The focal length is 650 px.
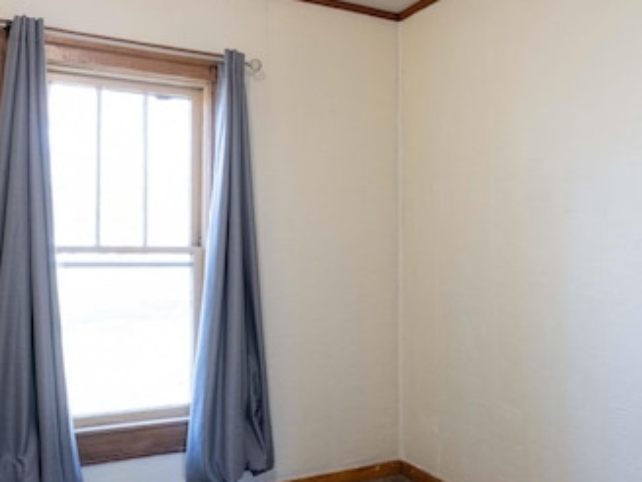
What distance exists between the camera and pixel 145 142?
315cm

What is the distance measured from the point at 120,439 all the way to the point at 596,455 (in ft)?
6.66

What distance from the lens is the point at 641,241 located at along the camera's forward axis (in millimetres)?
2222

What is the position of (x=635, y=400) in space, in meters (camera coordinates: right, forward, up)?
(1.12, 2.24, -0.57)

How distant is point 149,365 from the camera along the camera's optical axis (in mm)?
3148

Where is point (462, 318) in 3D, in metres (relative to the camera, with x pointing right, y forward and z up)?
(0.70, 3.14, -0.38)

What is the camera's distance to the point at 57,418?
2719mm

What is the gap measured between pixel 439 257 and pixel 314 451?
1.19m

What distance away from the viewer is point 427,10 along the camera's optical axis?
11.2 feet

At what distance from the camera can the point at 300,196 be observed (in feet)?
11.1

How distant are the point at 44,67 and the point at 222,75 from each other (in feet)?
2.51

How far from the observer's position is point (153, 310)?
316 centimetres

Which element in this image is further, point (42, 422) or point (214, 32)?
point (214, 32)

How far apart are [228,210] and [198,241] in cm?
28

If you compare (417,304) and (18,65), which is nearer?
(18,65)

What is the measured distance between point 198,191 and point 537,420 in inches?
74.2

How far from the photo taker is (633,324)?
2246 millimetres

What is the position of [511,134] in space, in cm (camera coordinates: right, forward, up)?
(84, 283, 47)

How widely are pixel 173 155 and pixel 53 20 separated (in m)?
0.75

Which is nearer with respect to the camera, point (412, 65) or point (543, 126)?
point (543, 126)

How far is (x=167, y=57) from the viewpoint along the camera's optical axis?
311cm
